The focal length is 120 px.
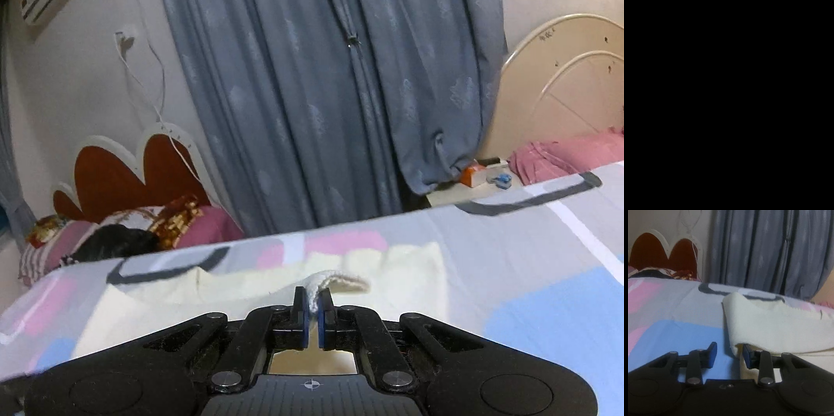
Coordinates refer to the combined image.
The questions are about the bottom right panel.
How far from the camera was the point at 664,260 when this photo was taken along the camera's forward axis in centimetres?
111.2

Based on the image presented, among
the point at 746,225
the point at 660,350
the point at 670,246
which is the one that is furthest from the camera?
the point at 670,246

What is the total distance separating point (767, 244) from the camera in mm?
979

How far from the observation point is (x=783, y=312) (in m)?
0.284

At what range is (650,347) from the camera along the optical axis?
0.503 feet

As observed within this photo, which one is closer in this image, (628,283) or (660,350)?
(660,350)

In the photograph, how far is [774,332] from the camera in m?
0.213

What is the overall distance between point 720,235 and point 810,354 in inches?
43.92

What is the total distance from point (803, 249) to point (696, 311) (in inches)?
46.33

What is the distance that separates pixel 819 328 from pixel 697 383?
0.297 metres

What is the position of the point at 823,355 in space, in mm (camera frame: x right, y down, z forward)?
(175, 79, 176)

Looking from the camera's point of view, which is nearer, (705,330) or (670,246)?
(705,330)

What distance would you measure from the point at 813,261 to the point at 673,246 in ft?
4.672

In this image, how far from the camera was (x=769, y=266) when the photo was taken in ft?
3.609

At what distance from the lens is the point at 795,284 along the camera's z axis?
1.086 metres

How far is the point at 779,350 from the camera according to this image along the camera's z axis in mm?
175

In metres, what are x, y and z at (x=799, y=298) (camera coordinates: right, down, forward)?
(0.680, -0.149, 1.086)

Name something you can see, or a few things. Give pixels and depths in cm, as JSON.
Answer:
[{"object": "cream cloth", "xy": [783, 329], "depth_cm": 22.5}, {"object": "patterned bed", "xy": [659, 319], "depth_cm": 20.4}]
